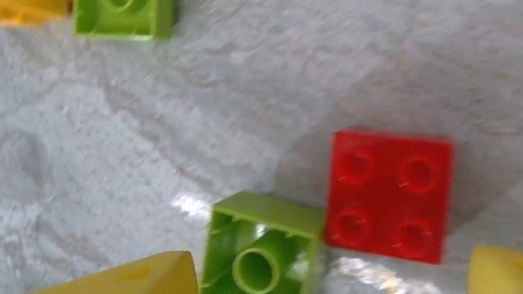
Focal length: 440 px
(1) Which way along the image's horizontal axis does the upturned green brick at 260,266 need to go to meet the red brick at 391,195? Reply with left or right.
Solution: right
(2) Does a forward move of 5 cm leave the gripper's fingertips short of the red brick at 391,195? Reply YES or NO.
Solution: NO.
(3) Toward the upturned green brick at 260,266, does the red brick at 391,195 need to move up or down in the image?
Solution: down
